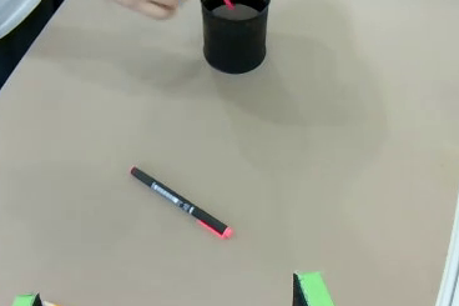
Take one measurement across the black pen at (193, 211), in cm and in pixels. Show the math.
Physical size: about 13.4 cm
Edge pixels: (131, 169), (229, 235)
Apparent size = sqrt((229 - 131)^2 + (235 - 169)^2) = 118 px
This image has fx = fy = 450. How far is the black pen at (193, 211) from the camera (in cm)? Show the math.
Depth = focal length * physical size / apparent size = 450 * 13.4 / 118 = 51.1 cm
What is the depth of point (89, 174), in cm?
52.8
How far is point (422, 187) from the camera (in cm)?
46.6
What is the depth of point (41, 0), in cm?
81.9
